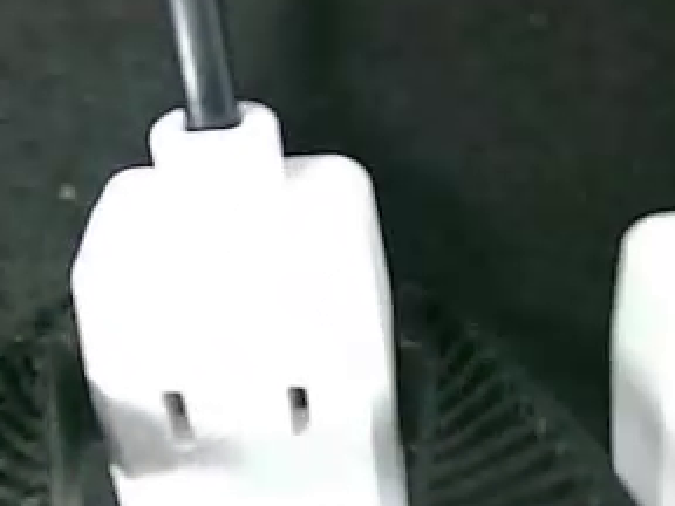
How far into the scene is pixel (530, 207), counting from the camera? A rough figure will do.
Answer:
13 centimetres
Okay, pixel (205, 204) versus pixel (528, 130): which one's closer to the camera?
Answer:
pixel (205, 204)
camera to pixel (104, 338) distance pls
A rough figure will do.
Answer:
10 centimetres
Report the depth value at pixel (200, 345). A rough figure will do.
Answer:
10 centimetres
